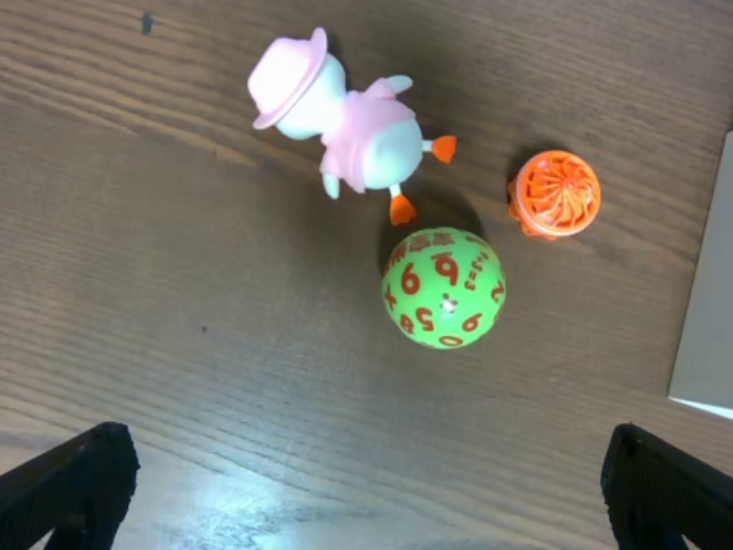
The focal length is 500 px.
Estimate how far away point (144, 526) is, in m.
0.279
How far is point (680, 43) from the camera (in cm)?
34.4
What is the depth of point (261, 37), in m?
0.321
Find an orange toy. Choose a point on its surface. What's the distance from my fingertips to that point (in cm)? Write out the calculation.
Where the fingertips would meet: at (356, 451), depth ≈ 9.5 cm
Orange toy: at (556, 191), depth ≈ 29.4 cm
Ahead = object depth − fingertip depth = 29.4 − 9.5 = 19.9 cm
Right of the fingertips ≈ 11.7 cm
Down from the fingertips ≈ -8.4 cm
Straight-line distance = √(ahead² + right² + down²) = √(19.9² + 11.7² + (-8.4)²) = 24.6 cm
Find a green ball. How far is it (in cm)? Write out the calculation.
Pixel: (443, 284)
Opposite edges: (382, 287), (504, 287)
Apparent span = 504 − 382 = 122 px
Real span ≈ 6.3 cm
Distance from the camera = focal length × real span / apparent span = 500 × 6.3 / 122 = 25.8 cm
